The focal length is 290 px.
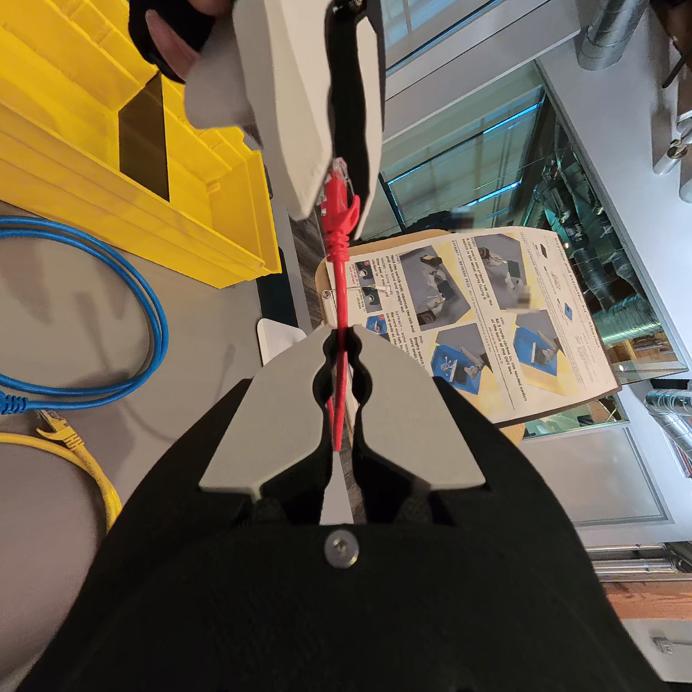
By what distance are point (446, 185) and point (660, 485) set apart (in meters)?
4.549

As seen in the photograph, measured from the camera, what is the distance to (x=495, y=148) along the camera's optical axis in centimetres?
404.9

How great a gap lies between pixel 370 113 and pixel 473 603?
0.168 meters

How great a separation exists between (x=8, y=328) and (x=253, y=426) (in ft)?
0.853

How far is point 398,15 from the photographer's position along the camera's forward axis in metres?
2.357

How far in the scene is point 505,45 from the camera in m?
2.542

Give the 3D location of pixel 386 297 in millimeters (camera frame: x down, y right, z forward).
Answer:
(-72, 60, 431)

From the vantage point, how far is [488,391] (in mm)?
395

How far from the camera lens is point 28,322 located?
222 mm

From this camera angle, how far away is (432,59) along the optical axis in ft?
8.745

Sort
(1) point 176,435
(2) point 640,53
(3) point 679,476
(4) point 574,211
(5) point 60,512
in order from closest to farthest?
(5) point 60,512 → (1) point 176,435 → (2) point 640,53 → (3) point 679,476 → (4) point 574,211

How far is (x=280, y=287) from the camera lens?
59.3 cm

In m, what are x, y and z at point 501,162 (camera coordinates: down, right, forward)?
(-2.743, 2.322, 4.345)

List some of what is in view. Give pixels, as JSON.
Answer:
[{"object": "yellow bin", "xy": [93, 157]}]

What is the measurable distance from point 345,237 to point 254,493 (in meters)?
0.100

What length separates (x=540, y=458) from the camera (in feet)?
11.154

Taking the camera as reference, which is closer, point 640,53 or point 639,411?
point 640,53

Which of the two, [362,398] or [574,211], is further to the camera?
[574,211]
